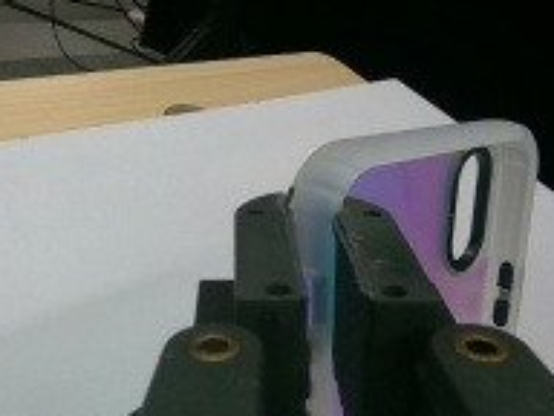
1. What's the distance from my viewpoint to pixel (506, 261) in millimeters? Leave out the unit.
182
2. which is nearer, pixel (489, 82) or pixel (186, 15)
pixel (489, 82)
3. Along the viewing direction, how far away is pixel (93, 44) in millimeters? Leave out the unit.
1858
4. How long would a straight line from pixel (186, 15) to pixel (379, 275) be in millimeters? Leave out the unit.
1532
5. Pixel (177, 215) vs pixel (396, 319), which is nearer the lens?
pixel (396, 319)
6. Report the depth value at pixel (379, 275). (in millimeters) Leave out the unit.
84
